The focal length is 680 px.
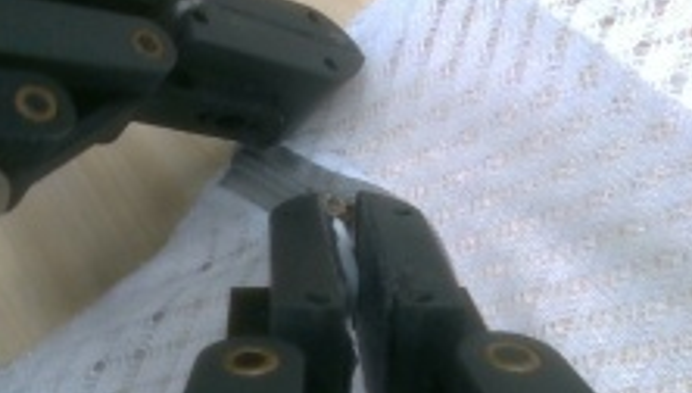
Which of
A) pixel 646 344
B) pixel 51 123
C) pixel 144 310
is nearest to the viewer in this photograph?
pixel 51 123

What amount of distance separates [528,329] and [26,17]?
0.287 feet

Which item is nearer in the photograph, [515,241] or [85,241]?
[515,241]

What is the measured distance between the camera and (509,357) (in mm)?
71

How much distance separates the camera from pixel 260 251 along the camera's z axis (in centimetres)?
11.6

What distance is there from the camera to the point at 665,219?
11.0 centimetres

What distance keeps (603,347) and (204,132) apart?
2.91 inches

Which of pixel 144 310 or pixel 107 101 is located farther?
pixel 144 310

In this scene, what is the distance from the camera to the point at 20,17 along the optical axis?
0.08 meters

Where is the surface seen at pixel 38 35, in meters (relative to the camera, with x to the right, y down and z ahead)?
(-0.037, -0.019, 0.078)

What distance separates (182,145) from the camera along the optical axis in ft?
0.49

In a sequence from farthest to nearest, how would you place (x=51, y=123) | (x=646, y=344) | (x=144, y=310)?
(x=144, y=310), (x=646, y=344), (x=51, y=123)

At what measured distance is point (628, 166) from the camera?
0.11 meters

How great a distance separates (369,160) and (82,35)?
61 millimetres

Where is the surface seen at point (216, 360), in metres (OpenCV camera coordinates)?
(-0.013, 0.016, 0.067)

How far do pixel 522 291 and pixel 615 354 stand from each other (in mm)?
16

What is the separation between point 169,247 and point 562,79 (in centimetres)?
8.0

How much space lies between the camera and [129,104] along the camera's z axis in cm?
9.3

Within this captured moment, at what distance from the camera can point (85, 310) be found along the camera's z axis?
14.5cm

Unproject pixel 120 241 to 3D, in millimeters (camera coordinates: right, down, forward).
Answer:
(-52, 10, 150)

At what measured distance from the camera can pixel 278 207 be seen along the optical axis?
95 mm
